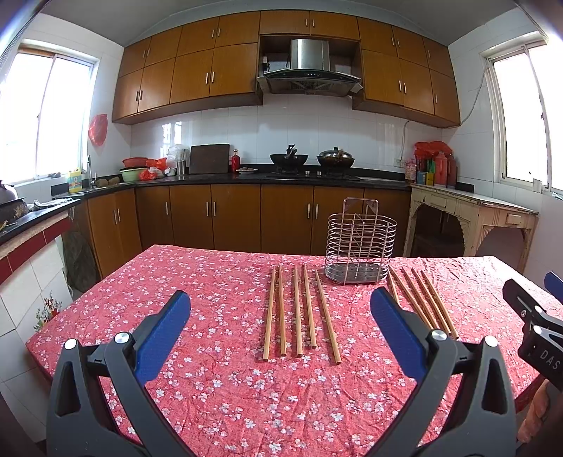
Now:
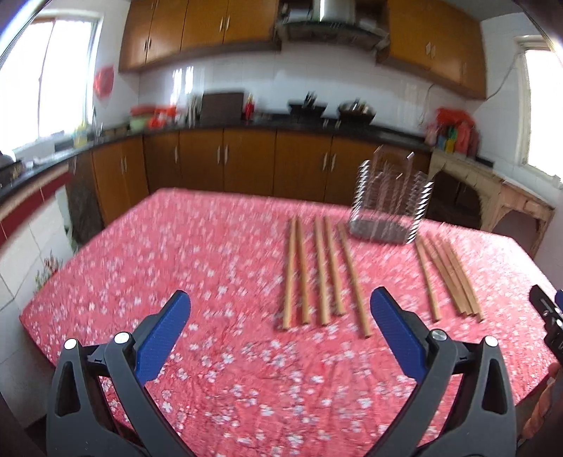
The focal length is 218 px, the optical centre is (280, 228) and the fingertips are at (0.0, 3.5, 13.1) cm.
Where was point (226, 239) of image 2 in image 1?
[215, 289]
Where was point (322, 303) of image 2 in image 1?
[297, 338]
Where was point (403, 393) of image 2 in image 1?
[374, 408]
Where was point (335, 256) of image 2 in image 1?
[310, 299]
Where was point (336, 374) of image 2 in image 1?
[310, 394]
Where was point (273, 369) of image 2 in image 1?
[255, 391]
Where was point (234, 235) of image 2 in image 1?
[221, 286]
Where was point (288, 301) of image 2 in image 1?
[268, 338]
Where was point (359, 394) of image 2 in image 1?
[331, 410]
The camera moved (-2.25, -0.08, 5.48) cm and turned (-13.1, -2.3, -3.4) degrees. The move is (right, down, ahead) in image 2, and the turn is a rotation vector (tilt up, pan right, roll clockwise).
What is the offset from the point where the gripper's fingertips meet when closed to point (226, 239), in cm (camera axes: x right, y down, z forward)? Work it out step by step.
Same point in image 1: (215, 289)
Lens distortion: small
With the camera's turn undone = (215, 289) rotated by (13.1, 2.3, 3.4) degrees = (225, 234)
Disparity in y = 234 - 239 = -5 px, too small to triangulate
Depth by eye ~ 36.6 cm
Right of the camera ~ -9.3 cm
Down from the camera ~ 1.9 cm
Offset = (right, down, depth) - fingertips = (-9.3, 1.9, 36.6) - (0.0, 3.5, 13.1) = (-9.3, -1.6, 23.5) cm
Between the fingers? no
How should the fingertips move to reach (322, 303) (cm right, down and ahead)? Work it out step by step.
Same point in image 1: (297, 338)
Lens distortion: small
With the camera's turn undone = (297, 338) rotated by (13.1, 2.3, 3.4) degrees = (299, 282)
Disparity in x = 299 - 322 = -23 px
Pixels from centre = 299 - 280 = 19 px
Depth = (focal length * move right - pixels from centre * move ahead) / disparity = (218 * (-2.25) - 19 * 5.48) / (-23) = (-490.5 - 104.12) / (-23) = -594.62 / (-23) = 25.9 cm
Right of the camera ~ 5.2 cm
Down from the camera ~ 9.4 cm
Offset = (right, down, depth) - fingertips = (5.2, 9.4, 25.9) - (0.0, 3.5, 13.1) = (5.2, 5.9, 12.8) cm
Between the fingers? no
